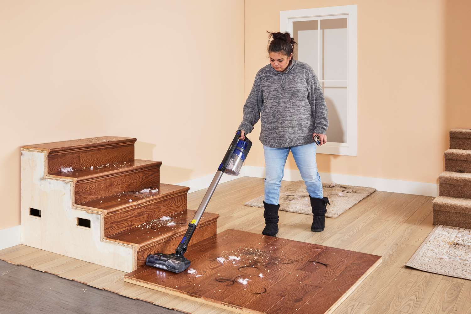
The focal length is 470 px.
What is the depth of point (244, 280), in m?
2.279
